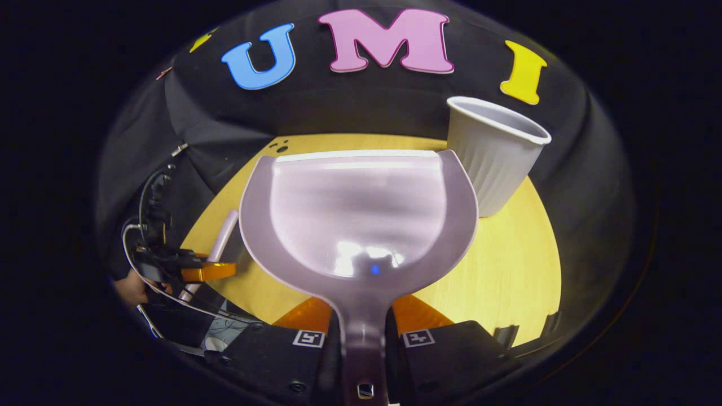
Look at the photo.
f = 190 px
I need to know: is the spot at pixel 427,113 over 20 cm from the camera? Yep.
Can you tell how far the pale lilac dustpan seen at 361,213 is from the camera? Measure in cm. 16.6 cm.
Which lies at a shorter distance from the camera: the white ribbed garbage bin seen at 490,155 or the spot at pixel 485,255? The white ribbed garbage bin seen at 490,155.
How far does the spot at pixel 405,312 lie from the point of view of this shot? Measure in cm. 9.1 cm.
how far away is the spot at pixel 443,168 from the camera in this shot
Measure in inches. 6.5 in.
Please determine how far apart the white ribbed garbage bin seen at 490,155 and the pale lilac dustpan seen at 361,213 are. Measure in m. 0.212 m.
